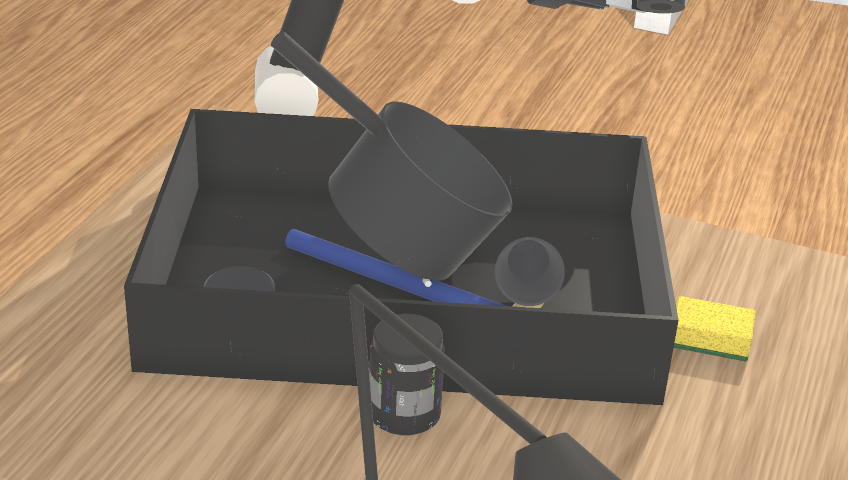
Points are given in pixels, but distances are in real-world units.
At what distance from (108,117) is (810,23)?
7.576 ft

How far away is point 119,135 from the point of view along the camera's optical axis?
3873mm

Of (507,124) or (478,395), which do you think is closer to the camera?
(478,395)

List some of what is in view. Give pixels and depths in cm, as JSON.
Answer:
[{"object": "cup", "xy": [529, 271], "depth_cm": 173.8}, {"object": "jar", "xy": [405, 379], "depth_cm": 147.9}]

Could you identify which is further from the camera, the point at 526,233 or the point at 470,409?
the point at 526,233

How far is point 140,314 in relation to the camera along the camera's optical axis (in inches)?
61.13

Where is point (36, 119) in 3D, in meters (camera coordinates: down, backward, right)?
(-0.334, -3.925, -1.074)

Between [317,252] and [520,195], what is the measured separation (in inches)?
11.96

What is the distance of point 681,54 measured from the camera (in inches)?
175.04

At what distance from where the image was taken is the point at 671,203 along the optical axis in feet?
12.17

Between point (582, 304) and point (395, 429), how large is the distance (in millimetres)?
338

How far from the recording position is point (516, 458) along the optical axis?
1.02 m

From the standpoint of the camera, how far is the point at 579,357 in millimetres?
1559

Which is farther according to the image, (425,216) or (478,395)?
(425,216)

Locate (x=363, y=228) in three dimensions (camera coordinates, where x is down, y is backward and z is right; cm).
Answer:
(-1.4, -167.1, -7.1)

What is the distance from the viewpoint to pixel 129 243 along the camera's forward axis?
1810mm

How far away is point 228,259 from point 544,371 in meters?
0.45

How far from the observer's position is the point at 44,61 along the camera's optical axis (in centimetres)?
421.4
